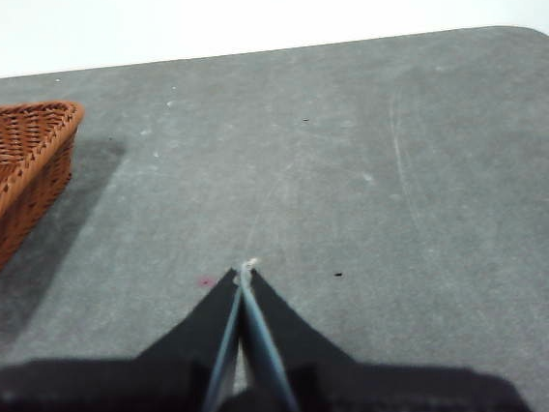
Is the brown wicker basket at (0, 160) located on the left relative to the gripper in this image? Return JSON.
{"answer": true}
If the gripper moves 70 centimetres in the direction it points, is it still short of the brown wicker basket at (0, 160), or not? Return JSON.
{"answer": false}
